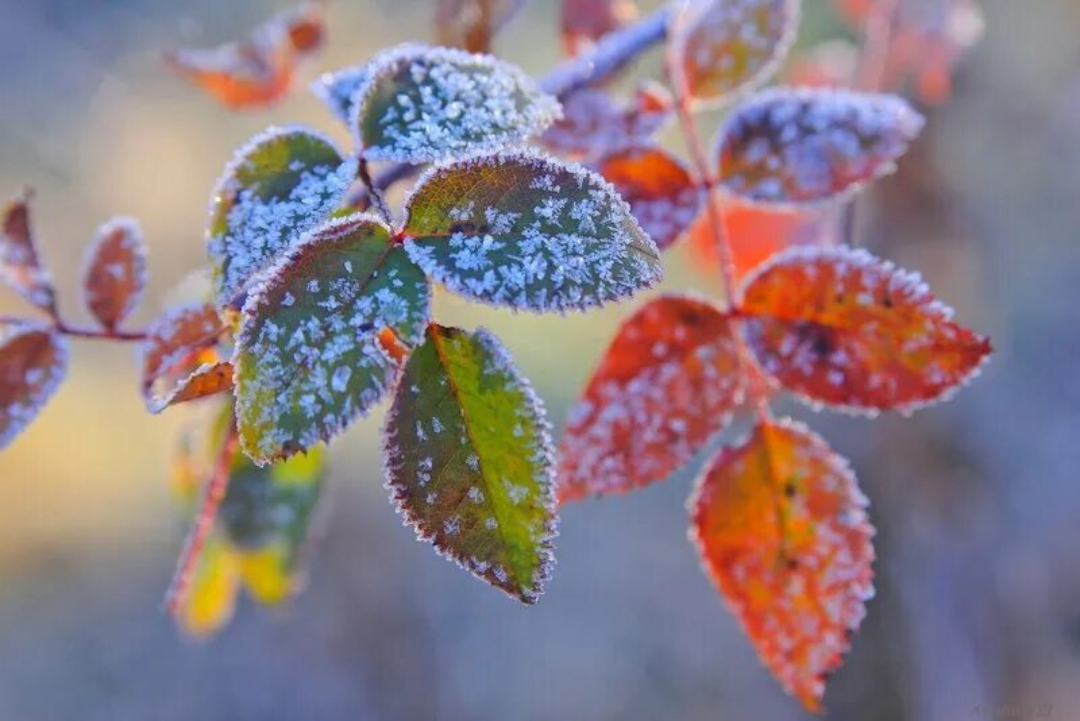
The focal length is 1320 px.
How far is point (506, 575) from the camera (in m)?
0.135
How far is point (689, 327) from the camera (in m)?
0.185
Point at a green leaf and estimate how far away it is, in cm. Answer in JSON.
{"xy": [474, 461], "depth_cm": 13.7}
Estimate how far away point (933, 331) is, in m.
0.166
